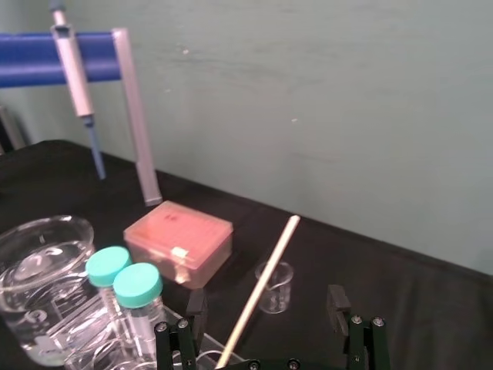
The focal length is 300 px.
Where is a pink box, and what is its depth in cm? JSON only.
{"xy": [183, 240], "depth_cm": 37.5}
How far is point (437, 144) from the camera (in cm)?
60.8
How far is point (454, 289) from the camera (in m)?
0.375
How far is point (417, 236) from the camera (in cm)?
71.7
